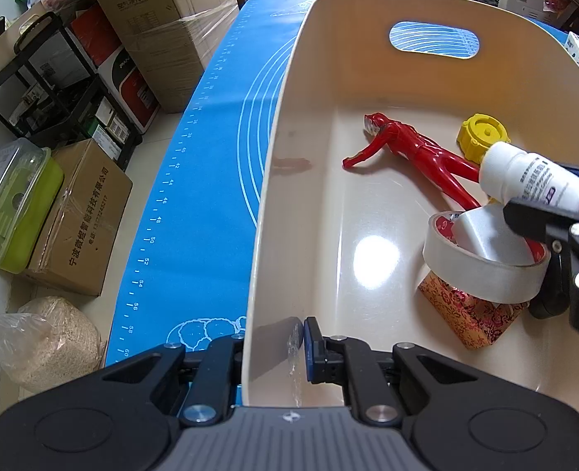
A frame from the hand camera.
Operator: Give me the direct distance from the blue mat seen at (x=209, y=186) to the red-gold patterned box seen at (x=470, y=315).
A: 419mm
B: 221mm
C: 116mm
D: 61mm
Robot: B
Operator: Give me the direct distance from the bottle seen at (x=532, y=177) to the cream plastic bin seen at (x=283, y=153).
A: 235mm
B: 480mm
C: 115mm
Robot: C
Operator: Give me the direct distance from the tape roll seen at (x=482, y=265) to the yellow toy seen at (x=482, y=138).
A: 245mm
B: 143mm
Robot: B
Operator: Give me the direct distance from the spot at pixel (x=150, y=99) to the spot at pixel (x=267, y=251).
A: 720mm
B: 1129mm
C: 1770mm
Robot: B
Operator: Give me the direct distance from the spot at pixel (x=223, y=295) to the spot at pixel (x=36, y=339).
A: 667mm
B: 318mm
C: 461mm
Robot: A
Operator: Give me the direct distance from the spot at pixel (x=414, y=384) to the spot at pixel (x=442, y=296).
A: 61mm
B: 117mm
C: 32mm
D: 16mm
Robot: B
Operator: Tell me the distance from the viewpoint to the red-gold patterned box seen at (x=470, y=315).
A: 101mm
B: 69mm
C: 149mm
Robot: C
